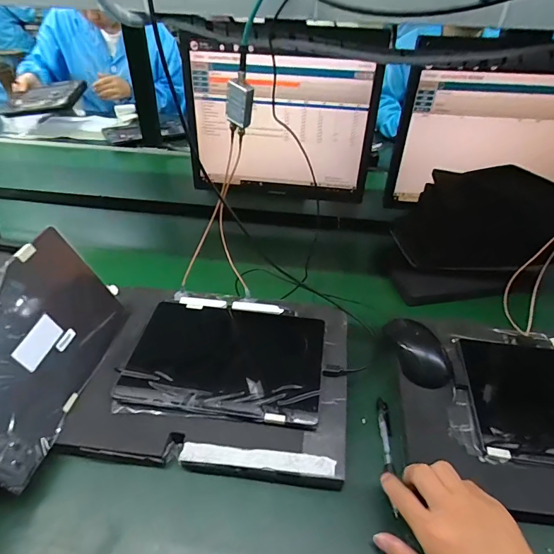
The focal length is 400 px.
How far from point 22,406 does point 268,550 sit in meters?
0.300

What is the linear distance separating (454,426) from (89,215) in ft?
3.821

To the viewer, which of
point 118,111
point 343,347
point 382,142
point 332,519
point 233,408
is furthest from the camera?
point 118,111

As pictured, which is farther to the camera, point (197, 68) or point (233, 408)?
point (197, 68)

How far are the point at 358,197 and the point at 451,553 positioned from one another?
0.638 meters

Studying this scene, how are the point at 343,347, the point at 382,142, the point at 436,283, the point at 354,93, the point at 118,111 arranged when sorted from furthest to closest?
the point at 118,111 → the point at 382,142 → the point at 436,283 → the point at 354,93 → the point at 343,347

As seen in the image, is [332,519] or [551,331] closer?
[332,519]

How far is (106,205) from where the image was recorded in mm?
954

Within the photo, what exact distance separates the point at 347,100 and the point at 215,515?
0.670 meters

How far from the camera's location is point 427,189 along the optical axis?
0.763m

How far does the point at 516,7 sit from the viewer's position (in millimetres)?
346

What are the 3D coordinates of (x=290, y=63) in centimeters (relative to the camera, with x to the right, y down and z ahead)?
(2.3, -37.6, 69.5)

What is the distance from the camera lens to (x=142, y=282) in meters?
0.975

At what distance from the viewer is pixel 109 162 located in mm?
1188

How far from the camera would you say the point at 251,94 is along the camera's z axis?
1.394 ft

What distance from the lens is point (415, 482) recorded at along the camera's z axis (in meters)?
0.383

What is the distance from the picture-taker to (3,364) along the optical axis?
0.420 meters

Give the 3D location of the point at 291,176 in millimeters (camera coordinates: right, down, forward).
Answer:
(29, -204, 800)

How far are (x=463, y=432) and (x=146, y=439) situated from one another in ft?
1.204

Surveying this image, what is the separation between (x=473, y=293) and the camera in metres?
0.744

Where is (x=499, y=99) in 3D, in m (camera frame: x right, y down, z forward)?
(0.417, -0.331, 0.739)

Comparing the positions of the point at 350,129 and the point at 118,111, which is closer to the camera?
the point at 350,129

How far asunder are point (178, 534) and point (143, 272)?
67.0 cm
